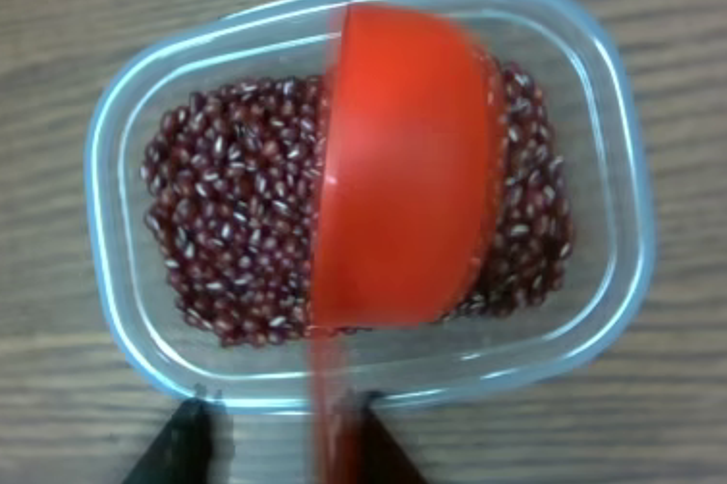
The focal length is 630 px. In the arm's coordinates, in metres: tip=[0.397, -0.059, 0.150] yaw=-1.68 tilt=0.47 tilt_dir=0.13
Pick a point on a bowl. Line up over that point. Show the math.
Bowl: at (215, 53)
Where the gripper would land: (339, 300)
Offset right in the picture ~ -0.033 m
Offset up in the picture ~ 0.083 m
Picture right, in the arm's axes = (cos(yaw), sin(yaw)) = (cos(-1.68), sin(-1.68)) = (-0.109, -0.994)
Picture up, in the arm's axes = (-sin(yaw), cos(yaw)) = (0.994, -0.109)
Move = offset right * picture right + offset up * picture up = -0.033 * (-0.109, -0.994) + 0.083 * (0.994, -0.109) = (0.086, 0.024) m
Goal = tip + move = (0.397, -0.059) + (0.086, 0.024) = (0.483, -0.035) m
Distance to move = sqrt(0.086**2 + 0.024**2) = 0.089 m
Lined up to begin with (within 0.02 m)? 0.089 >= 0.02, so no
